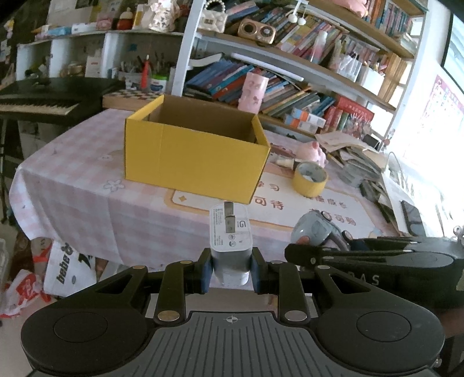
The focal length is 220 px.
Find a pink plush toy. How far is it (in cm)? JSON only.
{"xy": [308, 151], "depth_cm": 57.3}
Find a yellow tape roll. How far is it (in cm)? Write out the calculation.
Pixel: (303, 186)
Opposite edges: (294, 173), (325, 185)
Span in the image = √((325 − 294)² + (185 − 173)²) = 33 px
Actual span ≈ 7.7 cm
Depth = focal length × actual span / span in the image = 220 × 7.7 / 33 = 51.3 cm
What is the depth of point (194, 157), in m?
0.34
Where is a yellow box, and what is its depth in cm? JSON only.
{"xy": [199, 147], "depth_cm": 33.0}
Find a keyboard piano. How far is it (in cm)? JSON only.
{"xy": [65, 101], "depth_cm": 57.6}
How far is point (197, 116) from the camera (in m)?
0.50
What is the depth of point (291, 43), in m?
0.69
